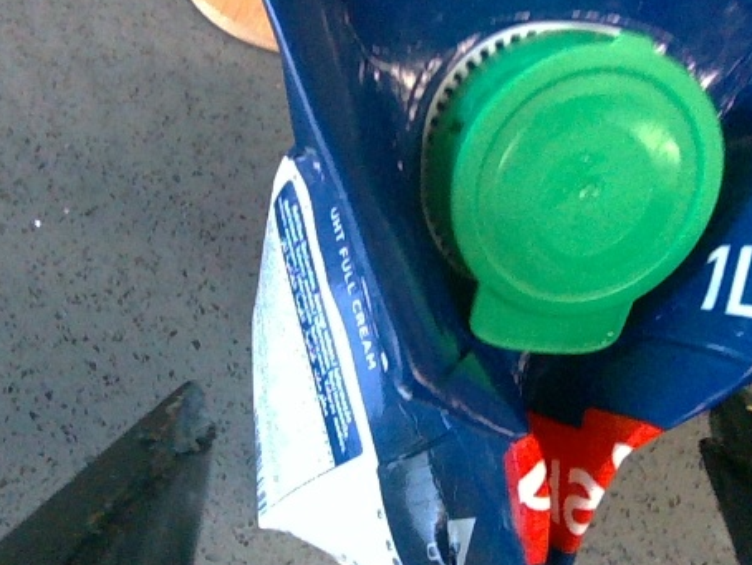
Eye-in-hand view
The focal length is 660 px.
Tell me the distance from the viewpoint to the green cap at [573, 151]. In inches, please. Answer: It's roughly 2.6 inches from the lens.
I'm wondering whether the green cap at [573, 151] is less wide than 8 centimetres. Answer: yes
